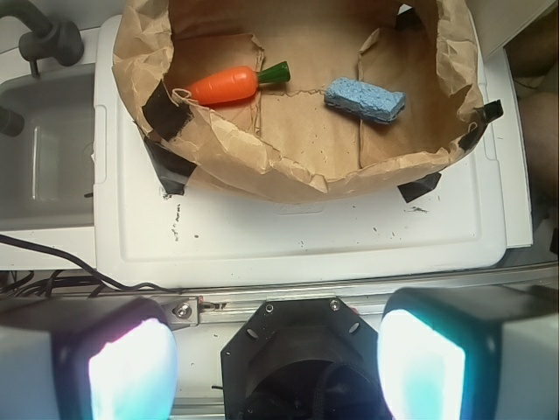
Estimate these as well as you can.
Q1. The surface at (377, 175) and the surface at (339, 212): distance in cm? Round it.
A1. 13 cm

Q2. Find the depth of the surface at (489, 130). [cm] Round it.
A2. 29 cm

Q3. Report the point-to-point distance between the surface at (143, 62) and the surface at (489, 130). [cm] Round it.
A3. 33 cm

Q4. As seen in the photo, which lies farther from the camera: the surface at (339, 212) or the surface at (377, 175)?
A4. The surface at (339, 212)

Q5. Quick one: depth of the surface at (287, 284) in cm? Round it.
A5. 28 cm

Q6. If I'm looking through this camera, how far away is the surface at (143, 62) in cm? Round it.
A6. 18 cm

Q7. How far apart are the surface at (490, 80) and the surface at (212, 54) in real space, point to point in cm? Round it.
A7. 30 cm

